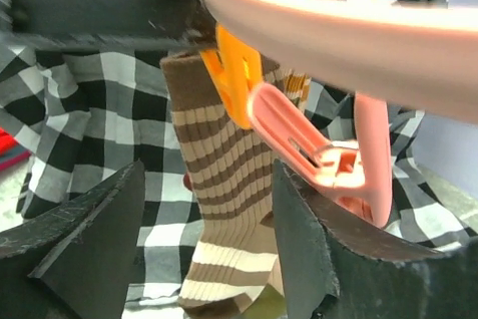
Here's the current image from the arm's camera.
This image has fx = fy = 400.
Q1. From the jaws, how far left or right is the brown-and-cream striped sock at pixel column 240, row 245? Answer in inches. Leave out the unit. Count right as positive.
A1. 0.9

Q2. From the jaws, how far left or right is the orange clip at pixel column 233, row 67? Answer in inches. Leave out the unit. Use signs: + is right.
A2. 0.4

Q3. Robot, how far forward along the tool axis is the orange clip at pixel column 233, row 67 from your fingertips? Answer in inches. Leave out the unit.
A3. 1.2

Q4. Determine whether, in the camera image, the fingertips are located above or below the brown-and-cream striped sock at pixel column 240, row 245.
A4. above

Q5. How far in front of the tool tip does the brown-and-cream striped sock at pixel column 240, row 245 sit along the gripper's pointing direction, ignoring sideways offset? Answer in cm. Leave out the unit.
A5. 5.4

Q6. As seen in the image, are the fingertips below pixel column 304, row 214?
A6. no

